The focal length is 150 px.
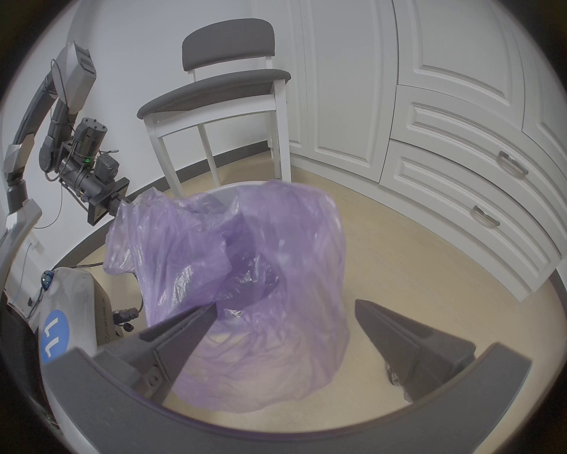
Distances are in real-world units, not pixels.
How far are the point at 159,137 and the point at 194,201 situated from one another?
0.270 meters

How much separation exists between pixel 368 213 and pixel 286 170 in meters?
0.356

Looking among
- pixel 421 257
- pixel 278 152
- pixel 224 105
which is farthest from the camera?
pixel 278 152

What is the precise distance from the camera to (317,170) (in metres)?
0.789

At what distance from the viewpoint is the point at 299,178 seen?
0.789 meters

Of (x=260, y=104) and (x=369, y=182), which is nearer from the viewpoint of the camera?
(x=260, y=104)

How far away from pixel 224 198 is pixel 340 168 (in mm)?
592

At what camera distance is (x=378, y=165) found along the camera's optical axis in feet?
1.640

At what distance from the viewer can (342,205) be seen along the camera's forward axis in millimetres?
589

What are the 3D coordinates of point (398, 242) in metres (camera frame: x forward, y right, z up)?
(0.422, 0.373, -0.050)

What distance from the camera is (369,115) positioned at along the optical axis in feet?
1.380

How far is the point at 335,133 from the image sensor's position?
0.575 meters

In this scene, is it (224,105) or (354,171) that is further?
(354,171)

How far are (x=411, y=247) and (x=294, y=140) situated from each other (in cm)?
76.2

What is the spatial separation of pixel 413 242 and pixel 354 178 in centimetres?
35.9

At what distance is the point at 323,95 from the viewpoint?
0.508m

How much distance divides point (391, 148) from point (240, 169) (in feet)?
2.838

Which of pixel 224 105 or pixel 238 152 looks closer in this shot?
pixel 224 105

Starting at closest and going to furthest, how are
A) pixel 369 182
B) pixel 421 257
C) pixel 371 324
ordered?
pixel 371 324
pixel 421 257
pixel 369 182

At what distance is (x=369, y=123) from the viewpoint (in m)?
0.440

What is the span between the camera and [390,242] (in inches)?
16.80

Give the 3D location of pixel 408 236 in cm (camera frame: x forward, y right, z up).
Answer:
(43.5, 43.1, -3.1)

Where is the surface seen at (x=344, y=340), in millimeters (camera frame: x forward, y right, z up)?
(255, 124, -231)
